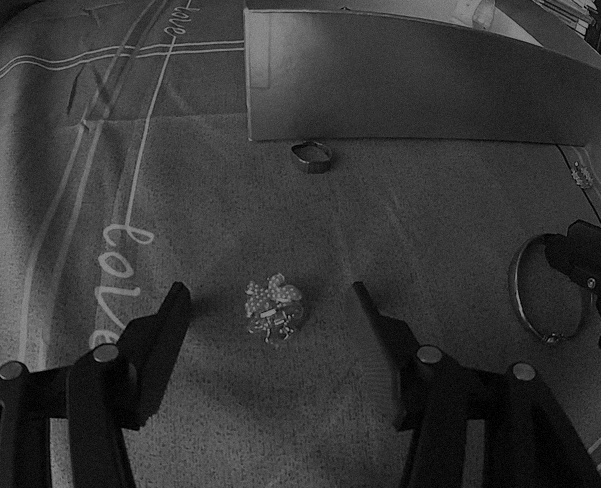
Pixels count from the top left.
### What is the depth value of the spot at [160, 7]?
Roughly 10.2 inches.

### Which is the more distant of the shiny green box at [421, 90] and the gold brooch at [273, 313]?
The shiny green box is the more distant one.

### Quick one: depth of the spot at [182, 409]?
Its depth is about 4.1 inches.

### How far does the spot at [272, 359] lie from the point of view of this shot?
4.7 inches.

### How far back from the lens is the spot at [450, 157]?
Looks like 7.0 inches.

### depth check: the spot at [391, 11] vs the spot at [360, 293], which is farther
It would be the spot at [391, 11].

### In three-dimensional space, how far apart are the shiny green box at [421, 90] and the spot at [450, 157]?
Roughly 1.9 inches in a straight line.

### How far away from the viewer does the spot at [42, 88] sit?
Maybe 7.3 inches.

